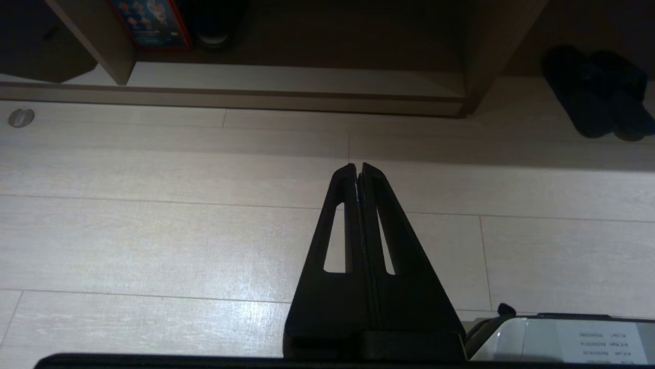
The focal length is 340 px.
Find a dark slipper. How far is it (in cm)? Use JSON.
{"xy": [574, 77], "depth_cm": 80.3}
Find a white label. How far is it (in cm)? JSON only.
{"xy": [596, 342], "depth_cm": 39.6}
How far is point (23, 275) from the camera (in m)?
0.662
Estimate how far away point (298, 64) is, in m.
0.773
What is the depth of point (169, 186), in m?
0.736
